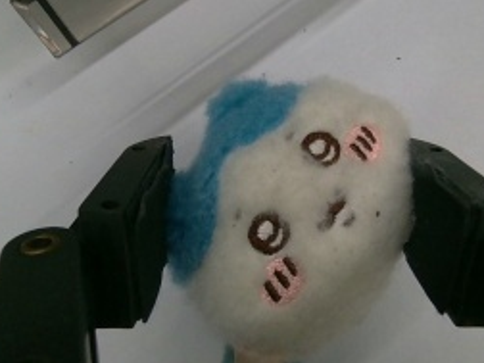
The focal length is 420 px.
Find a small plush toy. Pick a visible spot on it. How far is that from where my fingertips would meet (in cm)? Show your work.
Where the fingertips would meet: pixel (292, 172), depth ≈ 11.2 cm
Small plush toy: pixel (290, 217), depth ≈ 7.4 cm
Ahead = object depth - fingertip depth = 7.4 - 11.2 = -3.8 cm
Right of the fingertips ≈ -0.4 cm
Down from the fingertips ≈ 0.7 cm
Distance = √(ahead² + right² + down²) = √((-3.8)² + (-0.4)² + 0.7²) = 3.9 cm
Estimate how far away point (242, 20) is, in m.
0.168
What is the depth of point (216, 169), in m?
0.080
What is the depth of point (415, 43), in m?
0.168
